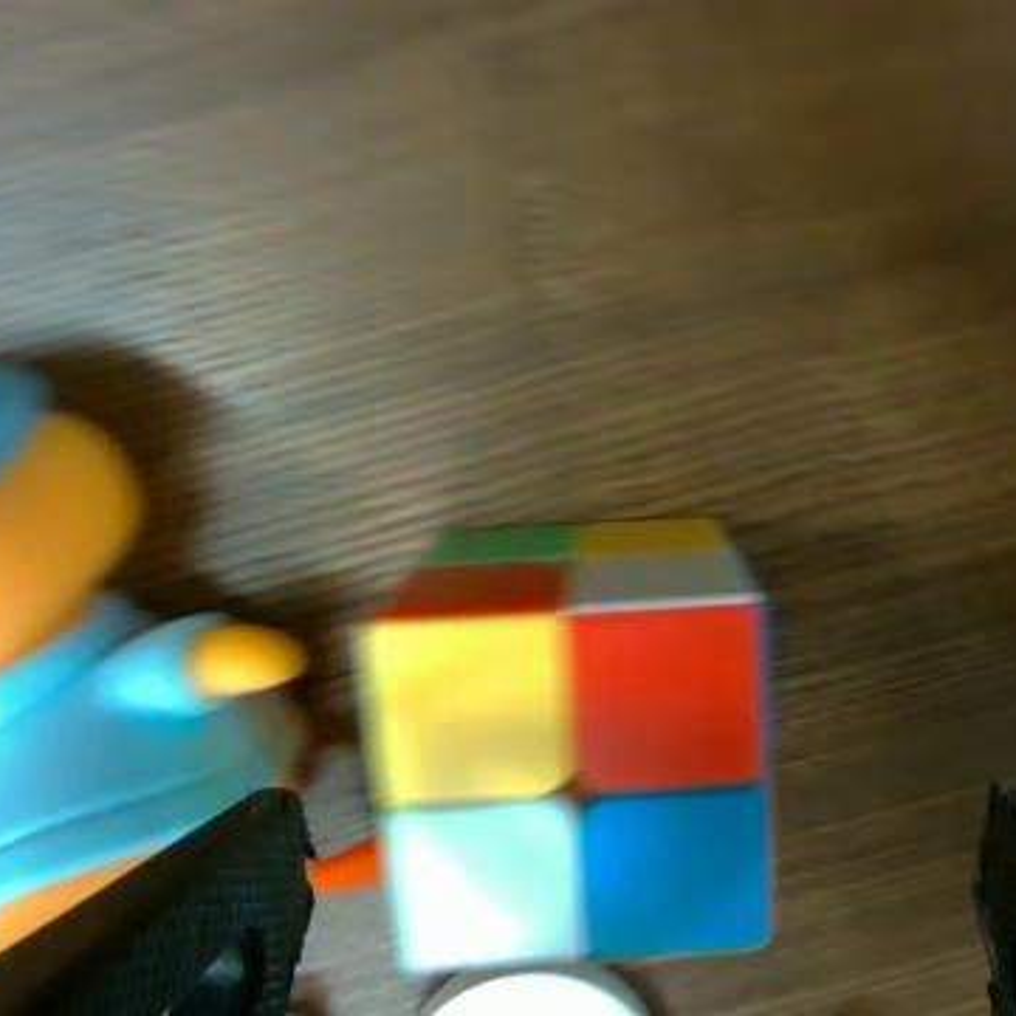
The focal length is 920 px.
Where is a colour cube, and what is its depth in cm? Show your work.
Position in the image: (563, 650)
Edges: (372, 756), (769, 730)
Span in pixels = √((769 - 372)² + (756 - 730)²) = 398 px
Actual span ≈ 5.1 cm
Distance from the camera = focal length · actual span / span in pixels = 920 · 5.1 / 398 = 11.8 cm
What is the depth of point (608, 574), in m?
0.129
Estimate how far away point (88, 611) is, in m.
0.140
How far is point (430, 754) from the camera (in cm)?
11.6
